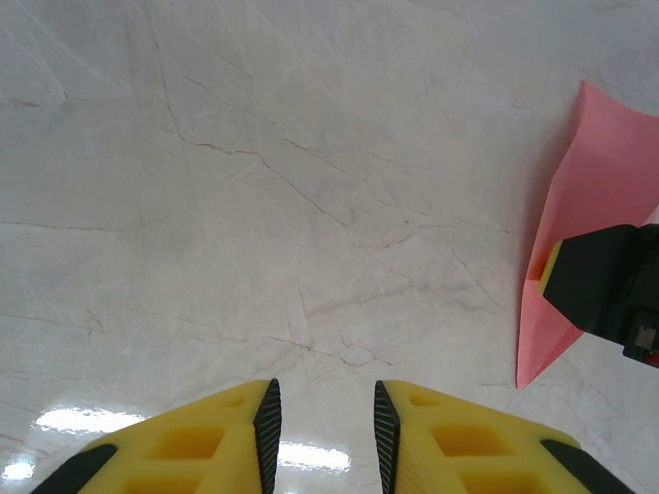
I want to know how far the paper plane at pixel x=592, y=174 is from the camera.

Depth: 11.3 in.

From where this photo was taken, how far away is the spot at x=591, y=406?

Roughly 11.7 in.

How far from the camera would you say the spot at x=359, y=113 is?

Estimated at 8.6 in.

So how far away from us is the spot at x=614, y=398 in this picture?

Depth: 12.1 in.

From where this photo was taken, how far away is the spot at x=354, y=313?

The spot at x=354, y=313 sits about 8.7 in away.

